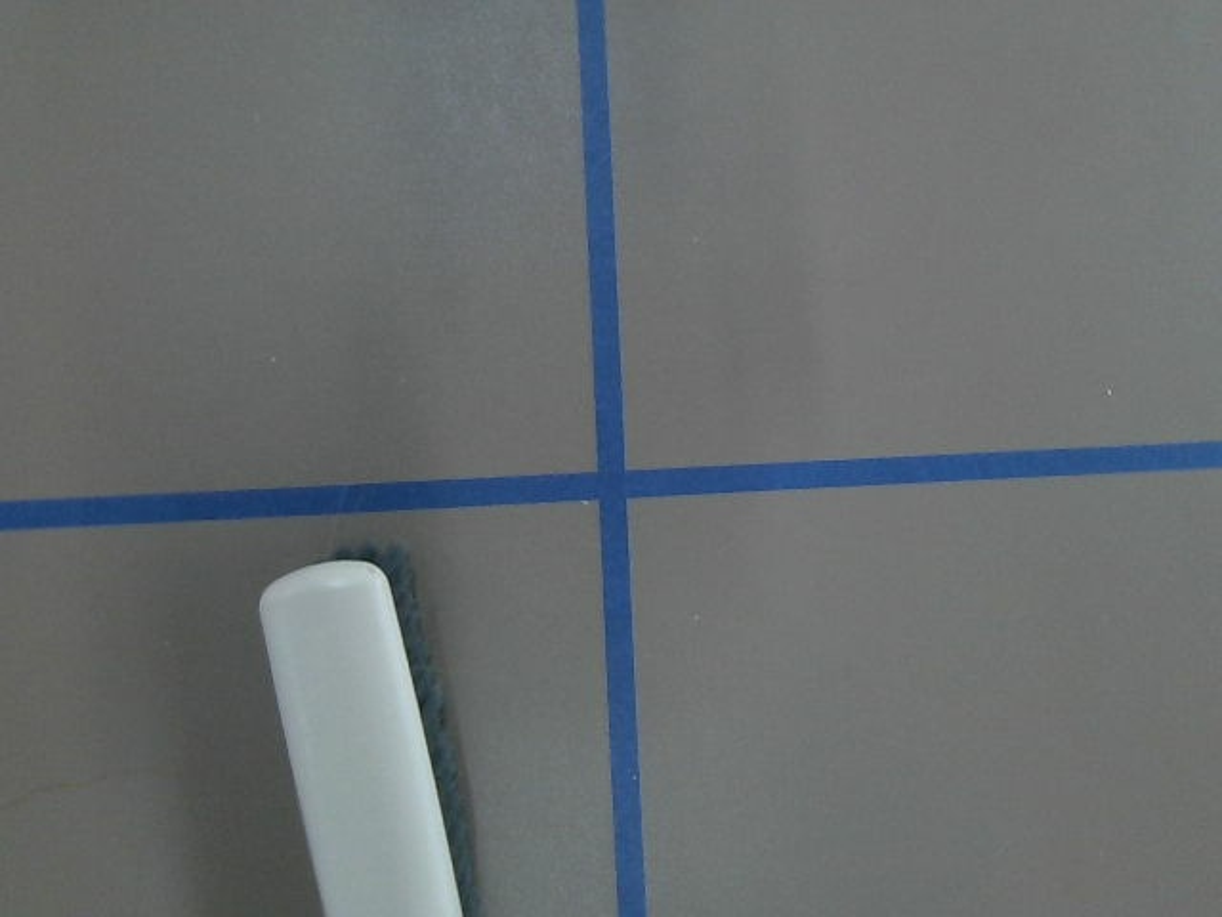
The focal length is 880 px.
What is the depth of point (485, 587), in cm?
30.6
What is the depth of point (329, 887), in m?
0.249
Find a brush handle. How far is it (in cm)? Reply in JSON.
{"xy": [350, 715], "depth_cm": 25.1}
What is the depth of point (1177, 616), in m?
0.322
